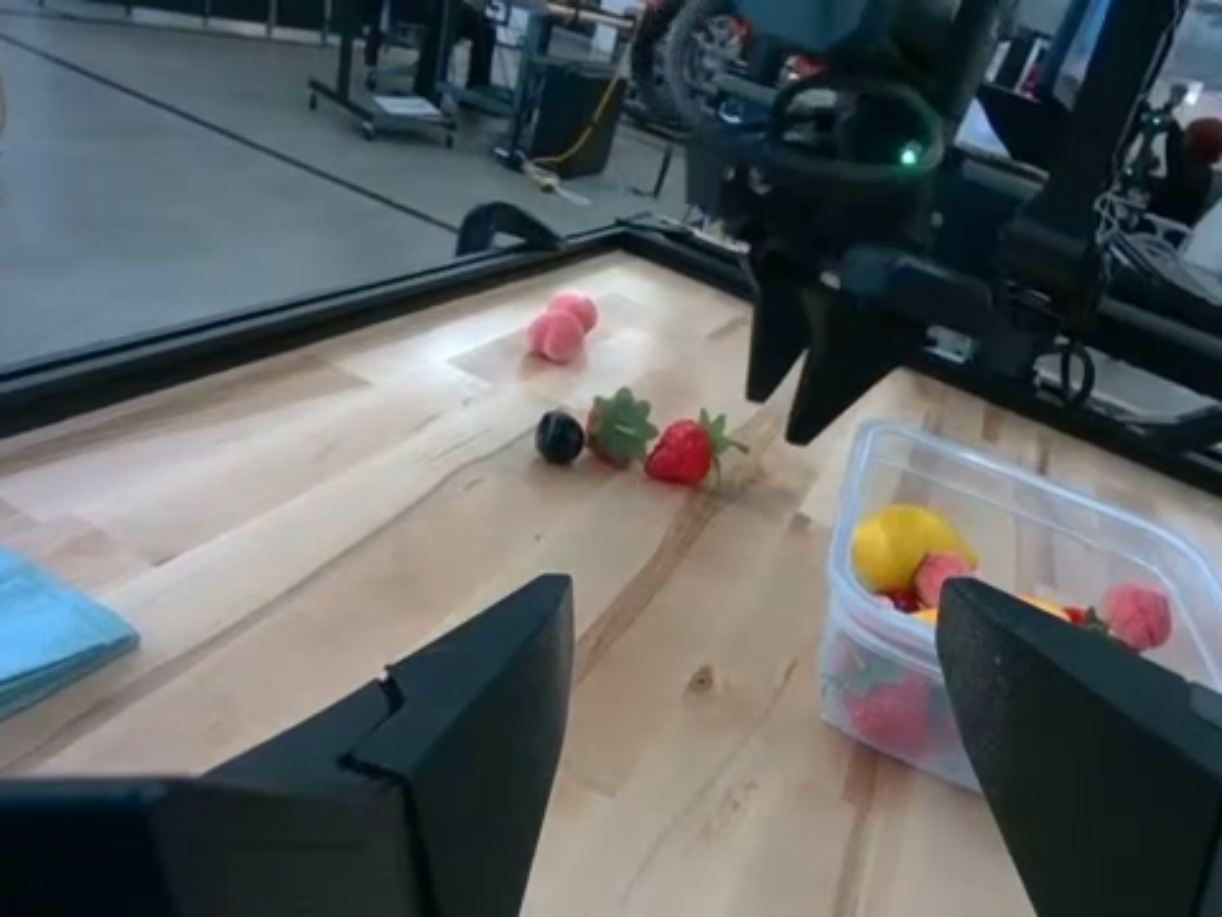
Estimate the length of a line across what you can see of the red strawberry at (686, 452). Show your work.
Real size ~ 5.1 cm
Opposite edges: (652, 477), (725, 425)
Size in pixels = sqrt((725 - 652)**2 + (477 - 425)**2) = 90 px
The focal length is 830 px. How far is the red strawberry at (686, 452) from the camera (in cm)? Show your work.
Distance from the camera = focal length * real size / size in pixels = 830 * 5.1 / 90 = 47.0 cm
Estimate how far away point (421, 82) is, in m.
3.715
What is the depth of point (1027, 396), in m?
0.747
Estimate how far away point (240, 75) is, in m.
4.004
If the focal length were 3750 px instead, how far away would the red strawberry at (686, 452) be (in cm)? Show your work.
Distance from the camera = focal length * real size / size in pixels = 3750 * 5.1 / 90 = 212.5 cm
